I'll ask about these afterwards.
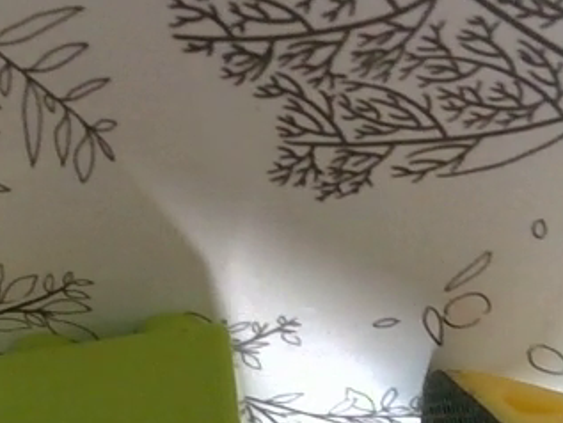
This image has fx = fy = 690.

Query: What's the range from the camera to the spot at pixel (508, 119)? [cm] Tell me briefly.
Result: It's about 7.3cm away.
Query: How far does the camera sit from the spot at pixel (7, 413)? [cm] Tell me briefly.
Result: It's about 7.6cm away.
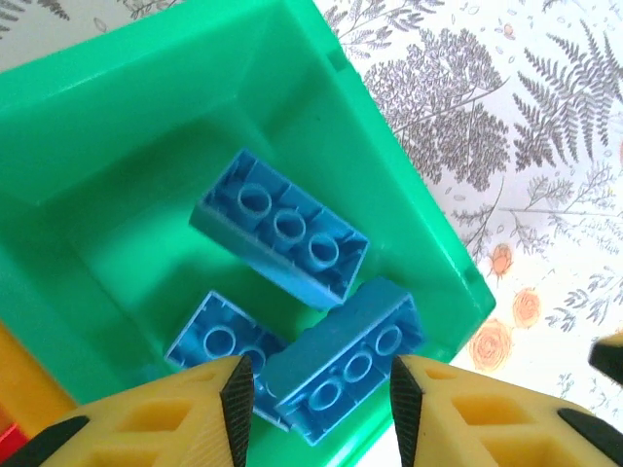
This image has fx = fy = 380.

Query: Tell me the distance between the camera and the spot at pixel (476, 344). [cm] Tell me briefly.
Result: The spot at pixel (476, 344) sits about 23.7cm away.
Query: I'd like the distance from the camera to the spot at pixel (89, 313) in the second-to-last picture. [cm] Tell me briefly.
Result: It's roughly 8.2cm from the lens.
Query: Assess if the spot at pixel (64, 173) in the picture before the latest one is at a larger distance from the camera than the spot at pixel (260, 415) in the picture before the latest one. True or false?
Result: false
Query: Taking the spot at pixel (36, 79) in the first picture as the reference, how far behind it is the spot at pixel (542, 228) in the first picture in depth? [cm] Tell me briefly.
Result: Something like 2.2cm.
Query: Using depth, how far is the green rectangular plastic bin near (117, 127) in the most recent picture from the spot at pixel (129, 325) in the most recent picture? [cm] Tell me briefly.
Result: Looks like 8.2cm.
